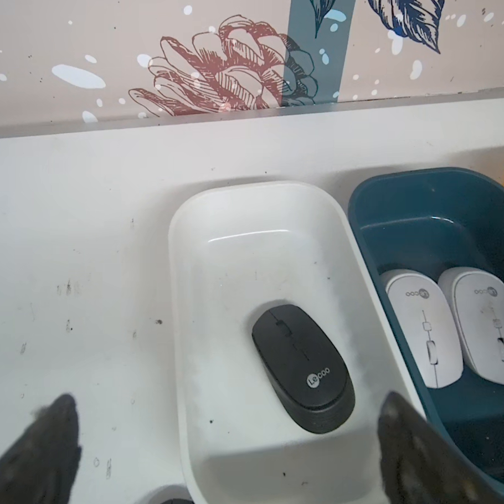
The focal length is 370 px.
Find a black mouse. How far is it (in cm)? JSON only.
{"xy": [307, 370], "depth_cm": 29.5}
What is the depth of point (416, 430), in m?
0.08
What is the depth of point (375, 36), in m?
0.51
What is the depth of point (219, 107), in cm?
55.6
